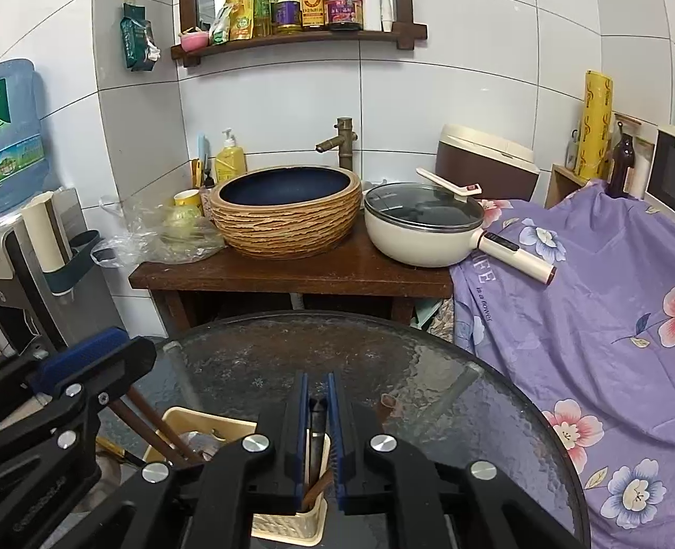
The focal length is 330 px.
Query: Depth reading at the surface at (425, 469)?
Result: 6.9 centimetres.
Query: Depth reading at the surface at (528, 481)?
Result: 30.5 centimetres.
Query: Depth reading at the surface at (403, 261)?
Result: 72.6 centimetres.
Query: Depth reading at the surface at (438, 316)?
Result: 72.3 centimetres.
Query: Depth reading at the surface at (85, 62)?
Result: 47.8 centimetres.
